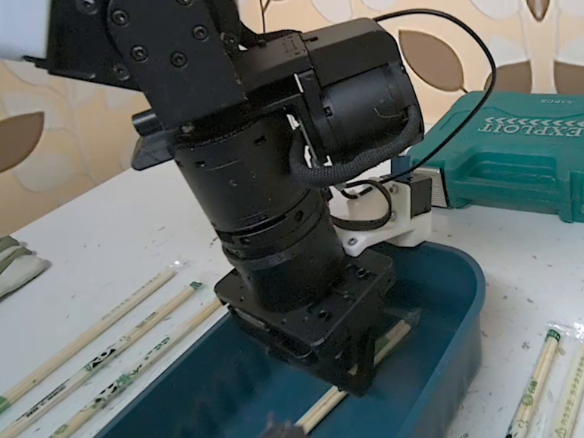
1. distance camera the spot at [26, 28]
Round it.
23 centimeters
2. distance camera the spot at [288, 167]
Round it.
27 centimeters
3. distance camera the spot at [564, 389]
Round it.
31 centimeters
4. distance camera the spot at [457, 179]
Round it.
50 centimeters
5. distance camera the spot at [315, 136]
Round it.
26 centimeters
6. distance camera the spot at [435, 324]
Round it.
39 centimeters
